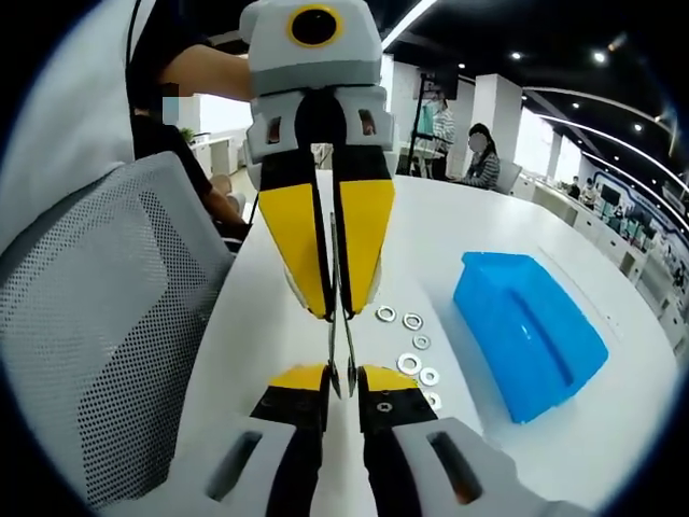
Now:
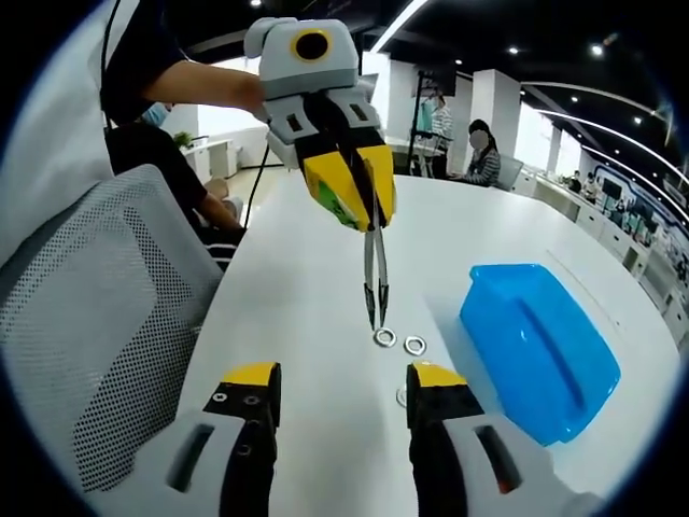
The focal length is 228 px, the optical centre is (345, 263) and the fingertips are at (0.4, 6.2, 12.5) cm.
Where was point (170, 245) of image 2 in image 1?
[186, 229]
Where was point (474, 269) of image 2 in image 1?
[466, 255]
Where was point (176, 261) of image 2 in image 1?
[191, 245]
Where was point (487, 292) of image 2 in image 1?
[478, 277]
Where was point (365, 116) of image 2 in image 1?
[372, 121]
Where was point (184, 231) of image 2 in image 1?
[200, 216]
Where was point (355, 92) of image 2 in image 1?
[374, 92]
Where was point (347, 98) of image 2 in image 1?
[359, 99]
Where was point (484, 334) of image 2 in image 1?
[476, 314]
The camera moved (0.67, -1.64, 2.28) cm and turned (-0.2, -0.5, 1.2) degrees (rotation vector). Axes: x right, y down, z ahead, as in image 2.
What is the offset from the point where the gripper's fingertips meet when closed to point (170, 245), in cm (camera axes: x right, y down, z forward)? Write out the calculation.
Match in image 1: (186, 229)
Lens distortion: too large to triangulate
Estimated depth ≈ 18.3 cm
Right of the camera ≈ -18.0 cm
Down from the camera ≈ -1.9 cm
Offset = (right, down, depth) - fingertips = (-18.0, -1.9, 18.3) - (0.4, 6.2, 12.5) = (-18.4, -8.1, 5.8) cm
Is that point where the fingertips would close? no
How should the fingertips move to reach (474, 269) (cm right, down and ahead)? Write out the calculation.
Match in image 1: (466, 255)
Lens distortion: too large to triangulate
Estimated depth ≈ 17.5 cm
Right of the camera ≈ 11.1 cm
Down from the camera ≈ 0.6 cm
Offset = (right, down, depth) - fingertips = (11.1, 0.6, 17.5) - (0.4, 6.2, 12.5) = (10.7, -5.6, 5.0) cm
Is that point where the fingertips would close? no
